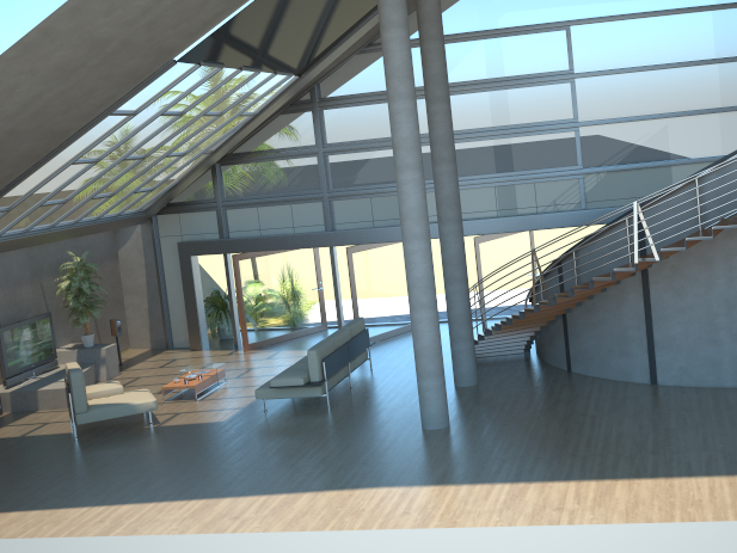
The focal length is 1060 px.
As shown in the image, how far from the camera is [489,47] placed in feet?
64.0

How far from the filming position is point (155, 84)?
14.8 metres

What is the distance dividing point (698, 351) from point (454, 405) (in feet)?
11.6

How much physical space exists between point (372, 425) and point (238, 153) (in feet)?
28.1

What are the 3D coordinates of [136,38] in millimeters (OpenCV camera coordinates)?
(-2783, -2867, 12919)

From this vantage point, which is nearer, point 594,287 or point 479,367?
point 594,287

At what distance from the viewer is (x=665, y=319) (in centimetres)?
1482

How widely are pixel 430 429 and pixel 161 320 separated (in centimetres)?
1029

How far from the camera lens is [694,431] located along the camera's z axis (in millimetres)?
12677

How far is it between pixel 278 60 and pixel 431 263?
208 inches

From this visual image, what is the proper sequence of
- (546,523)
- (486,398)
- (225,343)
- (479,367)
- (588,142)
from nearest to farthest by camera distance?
(546,523)
(486,398)
(479,367)
(588,142)
(225,343)

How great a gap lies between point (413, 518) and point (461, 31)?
11.3 m

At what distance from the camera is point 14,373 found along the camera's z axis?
18.9 m

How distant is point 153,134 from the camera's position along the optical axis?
17095mm

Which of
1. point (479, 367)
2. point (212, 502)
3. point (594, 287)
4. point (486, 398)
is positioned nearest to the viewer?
point (212, 502)

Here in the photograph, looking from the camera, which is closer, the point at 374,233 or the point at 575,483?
the point at 575,483

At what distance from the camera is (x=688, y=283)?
14.5 m

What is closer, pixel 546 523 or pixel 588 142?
pixel 546 523

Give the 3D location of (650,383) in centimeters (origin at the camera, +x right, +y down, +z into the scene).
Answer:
(408, 156, 1516)

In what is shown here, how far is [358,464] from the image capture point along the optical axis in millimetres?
13059

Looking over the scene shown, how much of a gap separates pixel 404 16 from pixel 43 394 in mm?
9214

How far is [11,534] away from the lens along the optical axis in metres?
12.1

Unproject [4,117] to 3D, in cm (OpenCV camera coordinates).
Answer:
(-429, -188, 1280)
